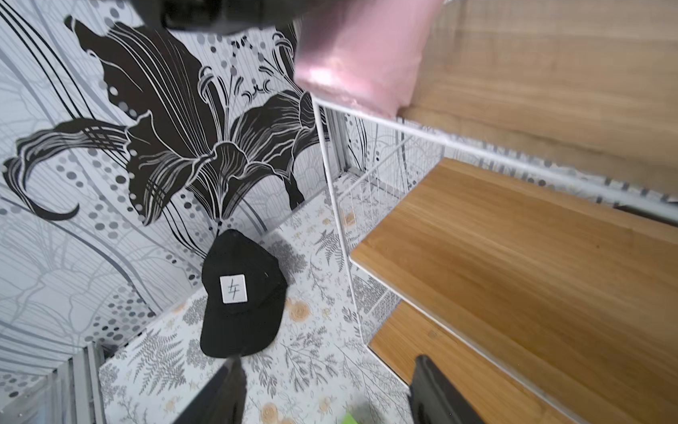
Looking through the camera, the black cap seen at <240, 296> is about 50.7 centimetres away.
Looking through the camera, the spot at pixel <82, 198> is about 44.5 centimetres away.
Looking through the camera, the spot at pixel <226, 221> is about 65.1 centimetres away.
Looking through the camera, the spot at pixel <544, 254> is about 24.8 centimetres away.
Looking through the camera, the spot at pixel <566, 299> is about 21.9 centimetres away.
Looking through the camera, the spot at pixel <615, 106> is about 10.5 centimetres away.
